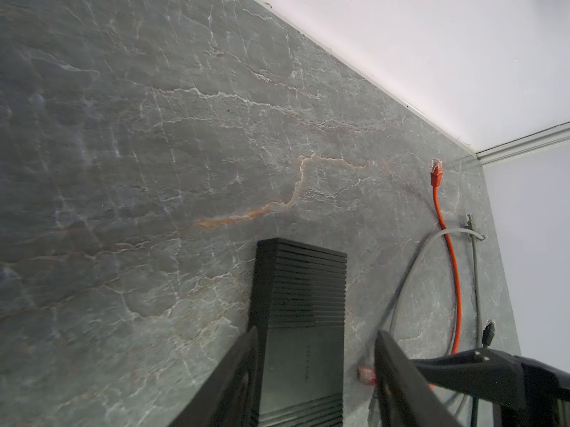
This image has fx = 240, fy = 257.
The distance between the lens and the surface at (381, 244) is 26.1 cm.
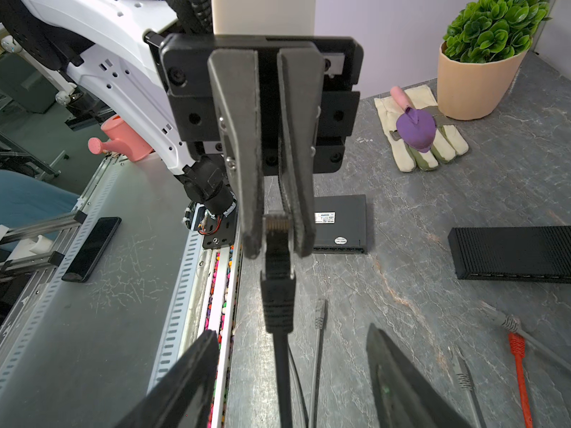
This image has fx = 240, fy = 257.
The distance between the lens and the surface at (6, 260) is 69.2 cm.
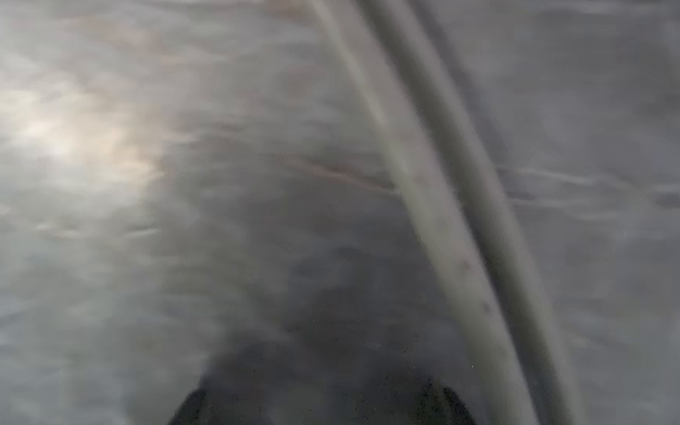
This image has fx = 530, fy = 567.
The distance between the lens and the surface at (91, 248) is 8.8 cm.
